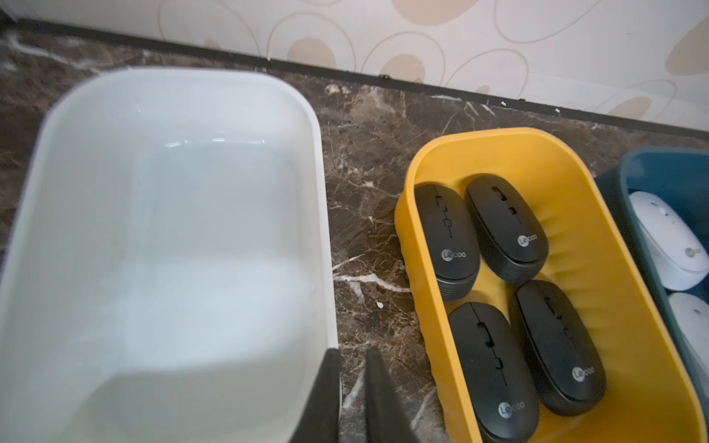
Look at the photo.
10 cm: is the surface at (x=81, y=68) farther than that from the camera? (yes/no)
Yes.

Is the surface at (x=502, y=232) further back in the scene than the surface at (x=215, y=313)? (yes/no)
Yes.

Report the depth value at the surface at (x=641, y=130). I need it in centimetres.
33.0

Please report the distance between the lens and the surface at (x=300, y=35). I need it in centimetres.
27.0

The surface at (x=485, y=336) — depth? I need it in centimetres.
19.3

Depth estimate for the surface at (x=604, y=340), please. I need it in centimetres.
20.2

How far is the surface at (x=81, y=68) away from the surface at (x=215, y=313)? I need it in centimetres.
24.9

